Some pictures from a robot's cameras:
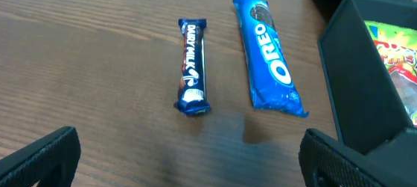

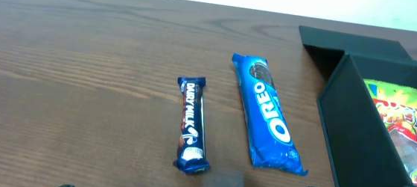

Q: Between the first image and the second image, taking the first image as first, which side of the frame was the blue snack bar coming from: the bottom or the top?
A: the top
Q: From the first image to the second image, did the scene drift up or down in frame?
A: down
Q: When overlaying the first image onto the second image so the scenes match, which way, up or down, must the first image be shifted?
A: down
